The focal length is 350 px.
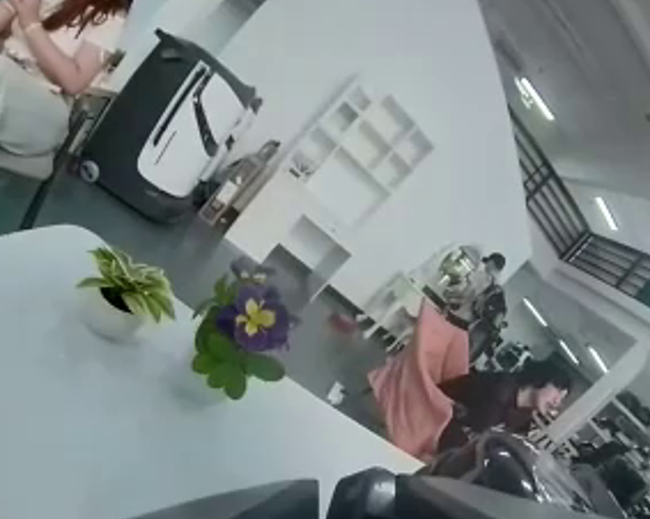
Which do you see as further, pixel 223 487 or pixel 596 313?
pixel 596 313

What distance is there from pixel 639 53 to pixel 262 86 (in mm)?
5833

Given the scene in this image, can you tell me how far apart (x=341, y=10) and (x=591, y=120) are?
6.077 meters

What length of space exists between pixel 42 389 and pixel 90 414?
4.2 centimetres

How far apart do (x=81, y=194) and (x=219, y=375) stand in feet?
7.064

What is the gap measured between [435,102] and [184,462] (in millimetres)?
3686

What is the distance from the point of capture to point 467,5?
9.854ft

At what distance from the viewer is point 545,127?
23.852ft

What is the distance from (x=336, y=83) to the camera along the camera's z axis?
3178 mm

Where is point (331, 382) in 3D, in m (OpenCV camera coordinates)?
(0.039, 0.823, 2.239)

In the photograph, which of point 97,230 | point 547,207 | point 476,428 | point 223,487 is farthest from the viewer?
point 547,207

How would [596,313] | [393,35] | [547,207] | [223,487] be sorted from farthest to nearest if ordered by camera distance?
1. [547,207]
2. [596,313]
3. [393,35]
4. [223,487]

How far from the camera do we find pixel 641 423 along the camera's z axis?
2.927 metres

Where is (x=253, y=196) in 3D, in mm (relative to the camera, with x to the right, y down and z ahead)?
(-599, -537, 2937)

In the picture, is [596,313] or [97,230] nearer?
[97,230]

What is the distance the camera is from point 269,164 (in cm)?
334.0

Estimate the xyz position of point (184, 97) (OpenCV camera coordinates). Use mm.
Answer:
(-823, -962, 1942)

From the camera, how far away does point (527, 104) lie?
709.2 cm

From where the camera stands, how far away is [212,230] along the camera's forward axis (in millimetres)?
2875

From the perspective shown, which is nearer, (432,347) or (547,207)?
(432,347)

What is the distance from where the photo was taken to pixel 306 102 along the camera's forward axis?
3.212 meters

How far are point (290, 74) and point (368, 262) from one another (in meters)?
2.030

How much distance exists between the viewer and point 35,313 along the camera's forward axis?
263mm
